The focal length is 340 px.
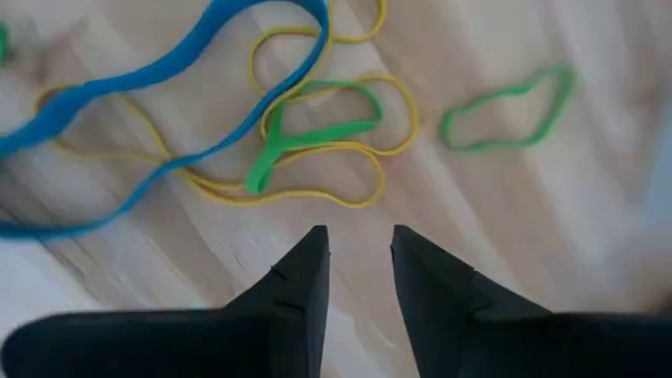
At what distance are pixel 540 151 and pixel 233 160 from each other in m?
0.158

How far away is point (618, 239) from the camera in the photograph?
201 mm

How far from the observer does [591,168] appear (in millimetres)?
189

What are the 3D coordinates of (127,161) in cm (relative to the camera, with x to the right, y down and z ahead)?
(-8.8, -1.2, 14.3)

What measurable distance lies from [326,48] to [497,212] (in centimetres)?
12.2

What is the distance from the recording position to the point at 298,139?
0.504 feet

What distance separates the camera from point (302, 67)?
149 mm

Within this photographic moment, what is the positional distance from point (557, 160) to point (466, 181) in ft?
0.181

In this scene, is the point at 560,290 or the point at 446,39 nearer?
the point at 446,39

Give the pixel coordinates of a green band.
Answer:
(311, 135)

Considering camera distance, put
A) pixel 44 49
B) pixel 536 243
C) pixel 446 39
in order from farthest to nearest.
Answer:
pixel 536 243
pixel 446 39
pixel 44 49

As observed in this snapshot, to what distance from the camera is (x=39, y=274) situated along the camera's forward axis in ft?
0.473

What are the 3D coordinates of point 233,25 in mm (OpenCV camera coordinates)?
(-42, -68, 141)

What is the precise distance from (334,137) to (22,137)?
125mm

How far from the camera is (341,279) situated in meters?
0.171

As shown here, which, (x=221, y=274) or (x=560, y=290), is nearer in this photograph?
(x=221, y=274)

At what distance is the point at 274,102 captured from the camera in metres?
0.149

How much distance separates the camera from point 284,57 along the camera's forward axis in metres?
0.148
